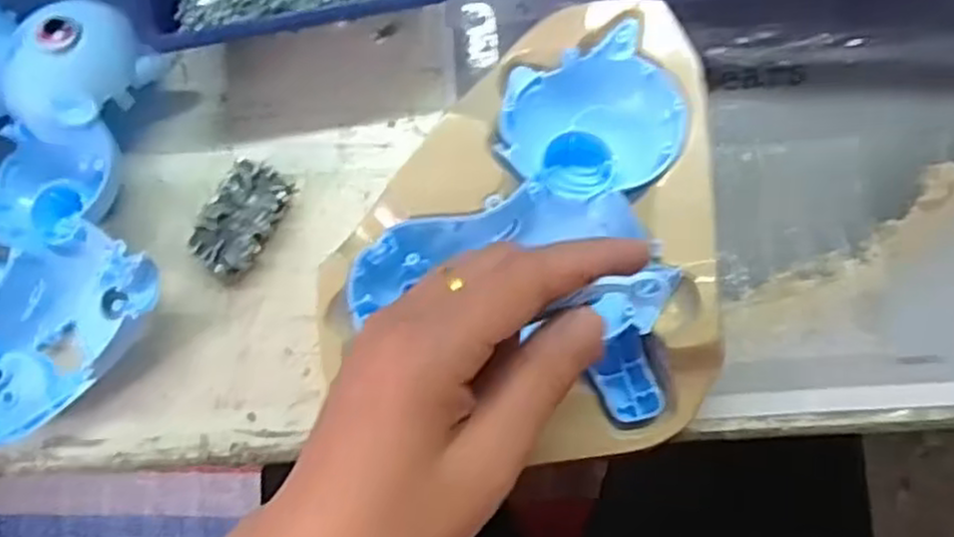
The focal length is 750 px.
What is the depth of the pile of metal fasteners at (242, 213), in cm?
35.4
